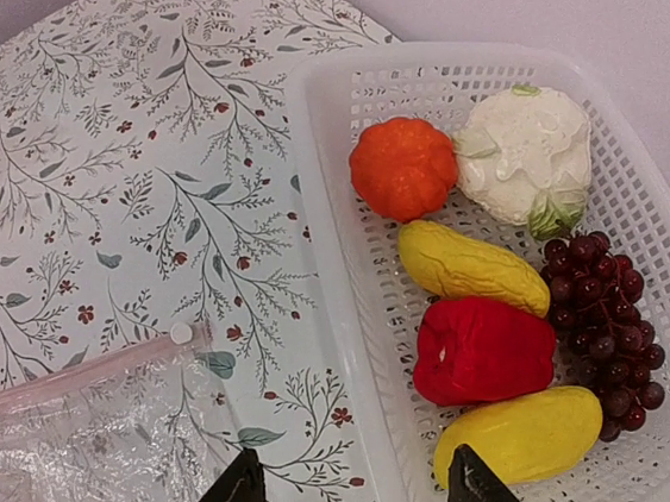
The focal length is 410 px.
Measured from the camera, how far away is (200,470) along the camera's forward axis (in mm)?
241

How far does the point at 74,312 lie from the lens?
0.28 metres

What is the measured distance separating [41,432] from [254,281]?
0.22 meters

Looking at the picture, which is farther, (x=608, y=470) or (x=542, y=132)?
(x=542, y=132)

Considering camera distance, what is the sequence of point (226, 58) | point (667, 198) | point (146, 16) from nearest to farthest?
point (667, 198) → point (226, 58) → point (146, 16)

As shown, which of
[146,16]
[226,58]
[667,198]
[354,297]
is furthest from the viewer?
[146,16]

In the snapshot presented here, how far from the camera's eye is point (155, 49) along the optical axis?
42.5cm

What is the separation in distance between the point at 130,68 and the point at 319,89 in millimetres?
294

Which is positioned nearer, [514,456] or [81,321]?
[514,456]

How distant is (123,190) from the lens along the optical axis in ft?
1.10

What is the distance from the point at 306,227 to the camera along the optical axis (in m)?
0.32

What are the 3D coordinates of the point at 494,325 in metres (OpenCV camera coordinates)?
(0.091, 0.042, 0.217)

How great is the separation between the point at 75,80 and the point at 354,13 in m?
0.36

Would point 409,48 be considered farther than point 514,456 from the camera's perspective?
Yes

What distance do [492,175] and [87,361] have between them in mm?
341

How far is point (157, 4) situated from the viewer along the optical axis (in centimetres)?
47.5

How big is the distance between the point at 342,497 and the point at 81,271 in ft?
0.89

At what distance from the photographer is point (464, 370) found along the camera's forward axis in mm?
212

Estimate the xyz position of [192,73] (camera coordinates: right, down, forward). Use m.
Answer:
(-0.160, -0.198, 0.404)

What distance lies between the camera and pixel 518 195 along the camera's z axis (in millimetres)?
277

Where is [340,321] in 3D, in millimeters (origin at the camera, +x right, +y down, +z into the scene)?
(3, 33, 186)

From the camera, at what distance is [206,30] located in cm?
44.1

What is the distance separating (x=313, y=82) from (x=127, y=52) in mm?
325
